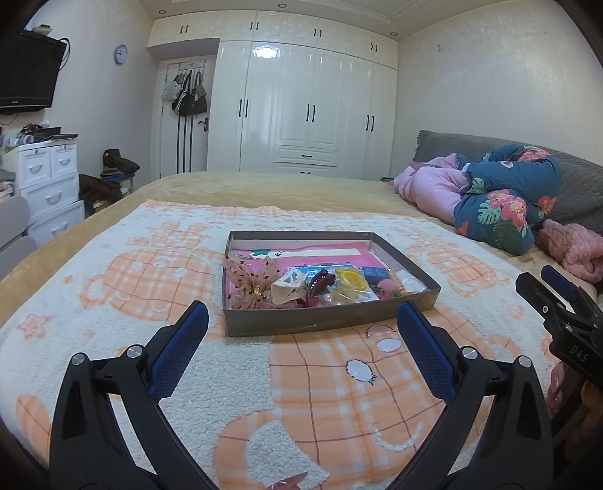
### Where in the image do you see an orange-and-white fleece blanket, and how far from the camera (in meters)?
(113, 339), 0.18 metres

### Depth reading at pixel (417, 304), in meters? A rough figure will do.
approx. 0.29 metres

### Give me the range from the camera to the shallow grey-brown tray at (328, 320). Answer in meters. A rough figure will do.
approx. 0.25 metres

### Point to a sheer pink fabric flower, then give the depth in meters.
(251, 283), 0.29 metres

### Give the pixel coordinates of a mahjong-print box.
can't see any mahjong-print box

